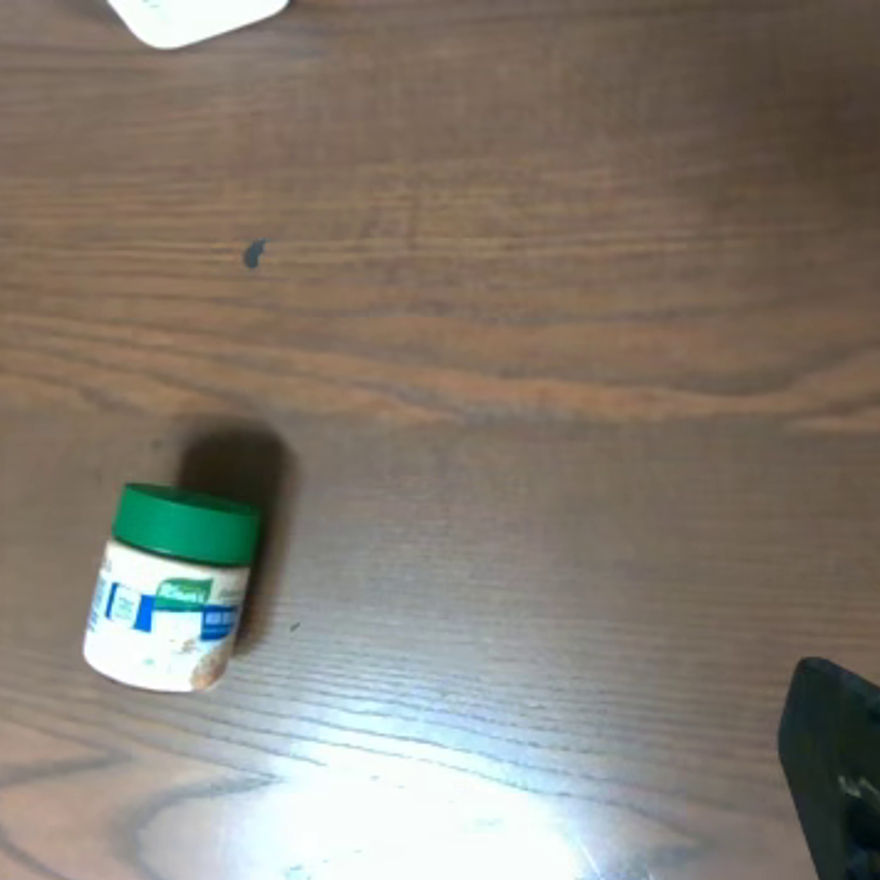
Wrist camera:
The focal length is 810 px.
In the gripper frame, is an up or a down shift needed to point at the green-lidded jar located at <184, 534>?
down
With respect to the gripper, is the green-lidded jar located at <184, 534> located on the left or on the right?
left
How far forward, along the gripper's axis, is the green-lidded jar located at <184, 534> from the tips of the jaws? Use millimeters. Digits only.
230
